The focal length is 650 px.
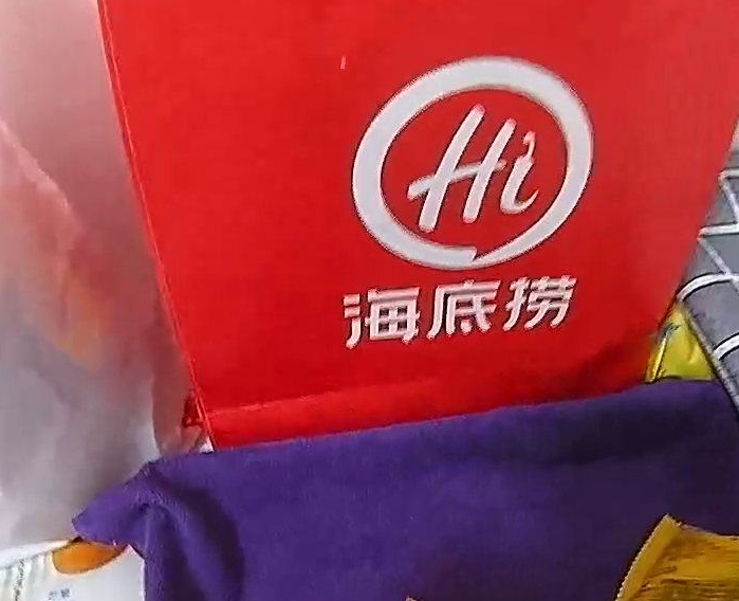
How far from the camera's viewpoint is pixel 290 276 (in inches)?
9.34

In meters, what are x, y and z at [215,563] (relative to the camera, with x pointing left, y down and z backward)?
(0.067, 0.106, -0.250)

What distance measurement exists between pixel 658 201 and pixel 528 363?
0.312ft

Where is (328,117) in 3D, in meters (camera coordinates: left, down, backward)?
(0.014, -0.057, -0.198)

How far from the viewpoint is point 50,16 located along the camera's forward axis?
9.79 inches

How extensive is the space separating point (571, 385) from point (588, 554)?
0.275ft

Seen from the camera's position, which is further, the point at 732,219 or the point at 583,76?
the point at 732,219

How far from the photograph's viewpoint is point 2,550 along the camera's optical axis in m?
0.256

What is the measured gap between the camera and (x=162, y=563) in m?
0.235

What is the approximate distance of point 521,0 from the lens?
0.182 m

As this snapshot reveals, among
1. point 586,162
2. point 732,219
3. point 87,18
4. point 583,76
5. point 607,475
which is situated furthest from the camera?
point 732,219

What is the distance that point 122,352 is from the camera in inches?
10.59

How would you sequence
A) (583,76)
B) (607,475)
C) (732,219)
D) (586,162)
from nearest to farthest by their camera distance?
1. (583,76)
2. (586,162)
3. (607,475)
4. (732,219)

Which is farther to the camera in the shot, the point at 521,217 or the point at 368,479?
the point at 368,479

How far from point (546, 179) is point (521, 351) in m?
0.089

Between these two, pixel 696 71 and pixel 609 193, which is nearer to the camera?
pixel 696 71

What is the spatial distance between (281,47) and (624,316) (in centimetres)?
19.4

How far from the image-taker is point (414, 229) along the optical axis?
23.4cm

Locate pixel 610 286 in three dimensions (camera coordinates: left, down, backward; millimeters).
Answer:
(-103, -9, -268)

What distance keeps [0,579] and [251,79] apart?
252 mm

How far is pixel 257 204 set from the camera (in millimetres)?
214

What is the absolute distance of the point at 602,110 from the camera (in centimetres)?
21.2

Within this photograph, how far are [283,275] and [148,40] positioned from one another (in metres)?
0.100
